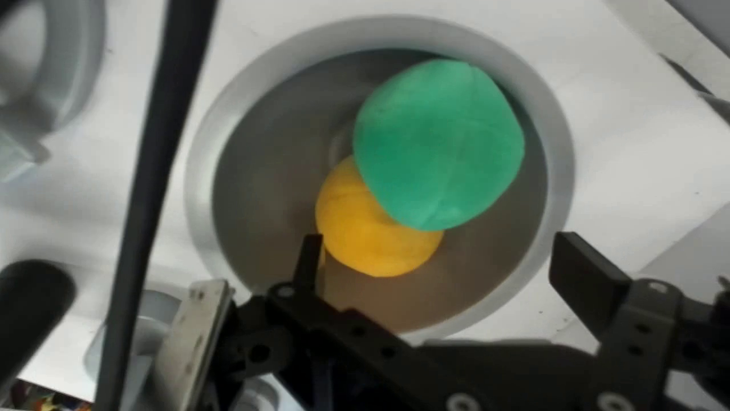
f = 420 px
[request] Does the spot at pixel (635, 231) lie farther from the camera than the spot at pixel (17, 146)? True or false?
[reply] true
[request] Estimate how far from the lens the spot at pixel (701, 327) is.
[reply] 11.0 centimeters
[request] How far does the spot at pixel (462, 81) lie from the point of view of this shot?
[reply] 14.7 centimeters
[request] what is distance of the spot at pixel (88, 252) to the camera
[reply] 18.7 centimeters
